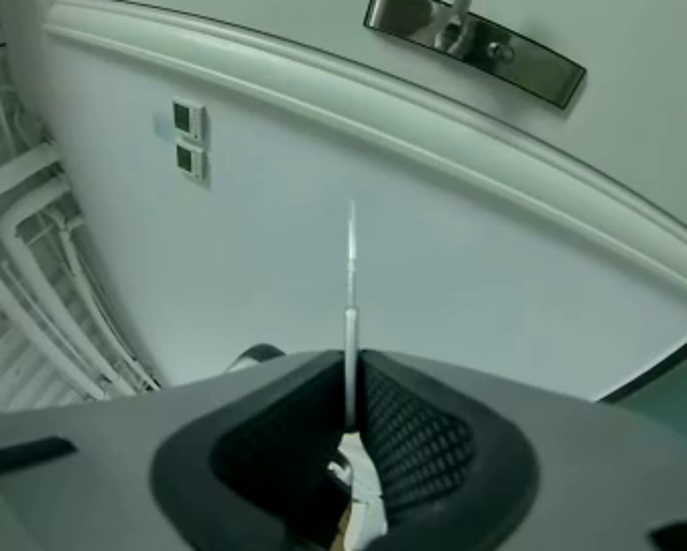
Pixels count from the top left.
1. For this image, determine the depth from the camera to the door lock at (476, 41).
31.2 cm
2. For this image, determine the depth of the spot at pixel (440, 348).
82.9 cm
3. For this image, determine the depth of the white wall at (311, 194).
60.3 cm
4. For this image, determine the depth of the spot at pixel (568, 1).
23.7 cm
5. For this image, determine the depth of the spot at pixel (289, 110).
48.5 cm
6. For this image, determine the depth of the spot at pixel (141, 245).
102.4 cm
